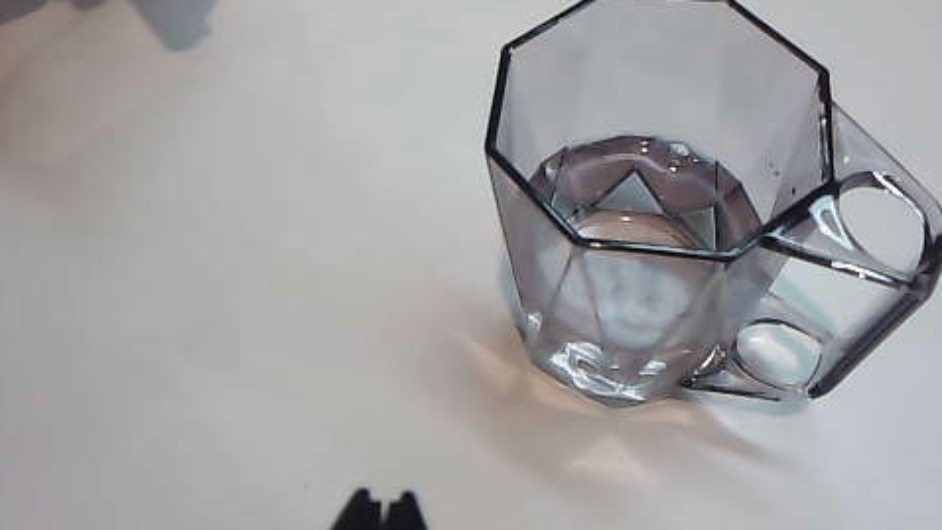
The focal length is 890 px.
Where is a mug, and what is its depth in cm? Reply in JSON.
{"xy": [712, 233], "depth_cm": 28.2}
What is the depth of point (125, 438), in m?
0.270
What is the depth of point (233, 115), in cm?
34.0
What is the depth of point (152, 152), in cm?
33.1
